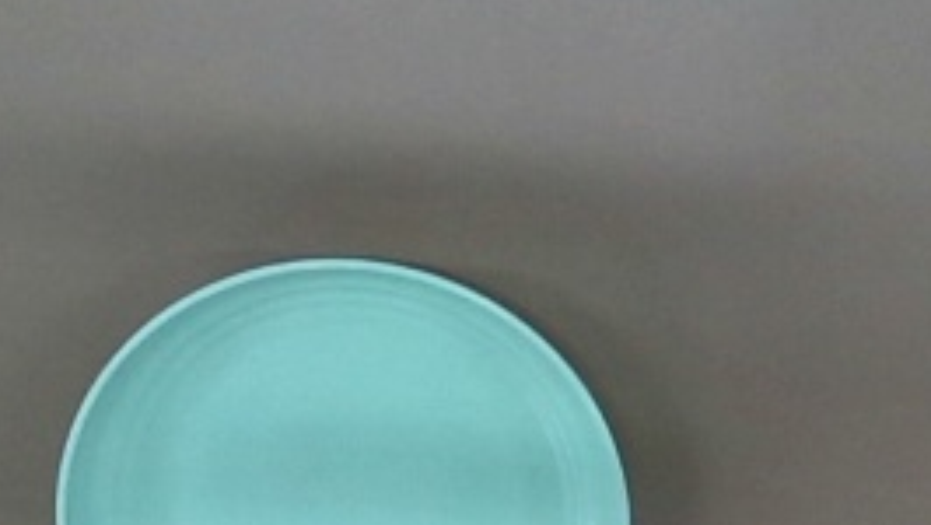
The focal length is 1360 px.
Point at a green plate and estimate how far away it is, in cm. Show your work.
Location: (348, 509)
Edge pixels: (57, 521), (628, 521)
Size in pixels = 628 - 57 = 571 px
True size ~ 19.6 cm
Depth = focal length * true size / size in pixels = 1360 * 19.6 / 571 = 46.7 cm
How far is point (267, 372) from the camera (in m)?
0.47
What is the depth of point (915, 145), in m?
0.45
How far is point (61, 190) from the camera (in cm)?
45.6
